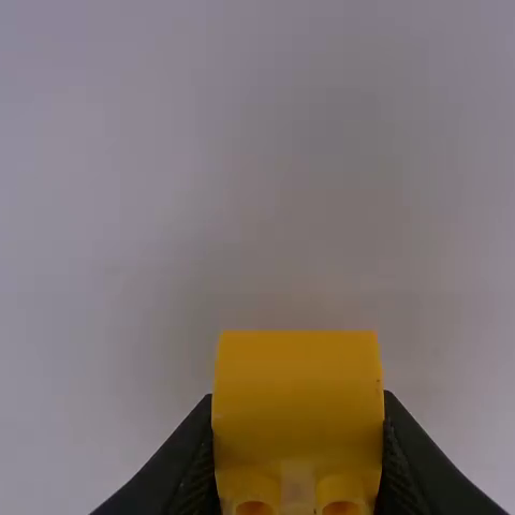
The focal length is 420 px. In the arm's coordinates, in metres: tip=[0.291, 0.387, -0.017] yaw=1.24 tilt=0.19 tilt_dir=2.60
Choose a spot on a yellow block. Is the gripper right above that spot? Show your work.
Yellow block: at (296, 391)
Going straight down, the gripper lands at: (296, 416)
Offset right in the image ≈ 0.000 m
Offset up in the image ≈ 0.015 m
Image right, in the arm's axes = (cos(yaw), sin(yaw)) = (cos(1.24), sin(1.24)) = (0.325, 0.946)
Image up, in the arm's axes = (-sin(yaw), cos(yaw)) = (-0.946, 0.325)
Move = offset right × image right + offset up × image up = 0.000 × (0.325, 0.946) + 0.015 × (-0.946, 0.325) = (-0.014, 0.005) m
Goal = tip + move = (0.291, 0.387) + (-0.014, 0.005) = (0.277, 0.392) m
Length of the move = √((-0.014)² + 0.005²) = 0.015 m
Lined up (within 0.02 m)? 0.015 < 0.02, so yes
